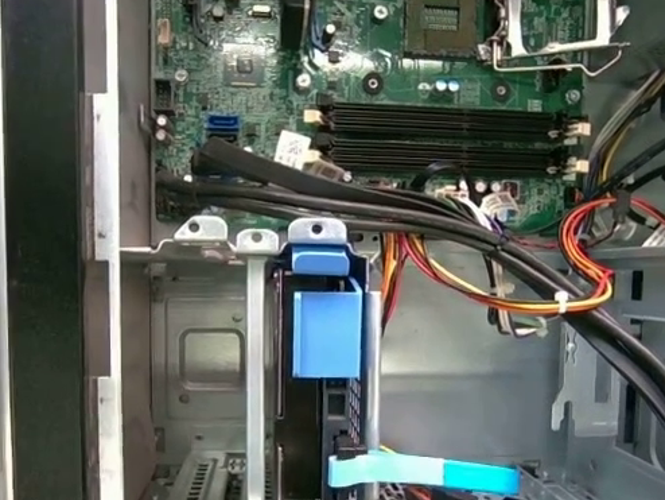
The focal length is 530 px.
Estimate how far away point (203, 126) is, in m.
0.290
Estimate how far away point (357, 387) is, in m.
0.173
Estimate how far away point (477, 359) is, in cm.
33.4
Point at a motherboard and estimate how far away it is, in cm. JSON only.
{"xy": [378, 70], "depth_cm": 29.8}
